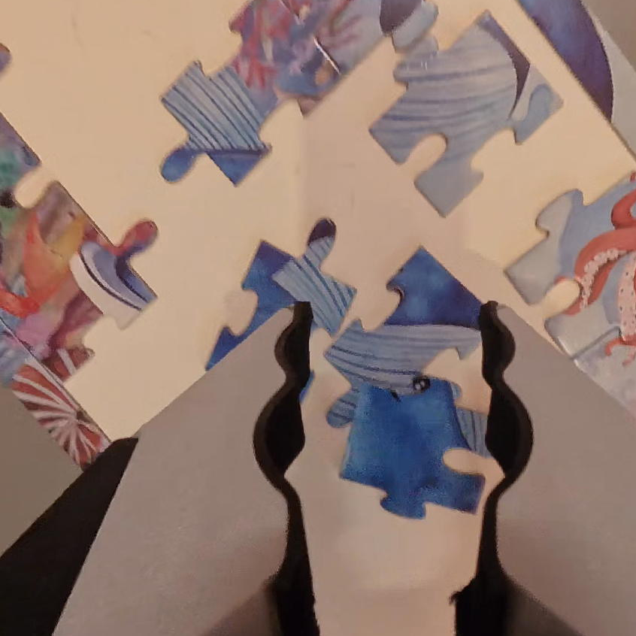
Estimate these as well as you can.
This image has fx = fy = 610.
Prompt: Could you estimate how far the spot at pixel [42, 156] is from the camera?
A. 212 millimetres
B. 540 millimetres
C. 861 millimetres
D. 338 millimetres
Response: A

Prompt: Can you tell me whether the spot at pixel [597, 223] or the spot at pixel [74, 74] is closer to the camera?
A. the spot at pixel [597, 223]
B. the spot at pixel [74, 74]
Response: A

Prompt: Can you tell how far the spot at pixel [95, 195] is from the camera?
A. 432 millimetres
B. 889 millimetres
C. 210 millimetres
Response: C

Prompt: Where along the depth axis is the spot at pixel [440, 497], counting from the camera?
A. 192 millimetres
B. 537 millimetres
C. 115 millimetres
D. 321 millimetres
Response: A

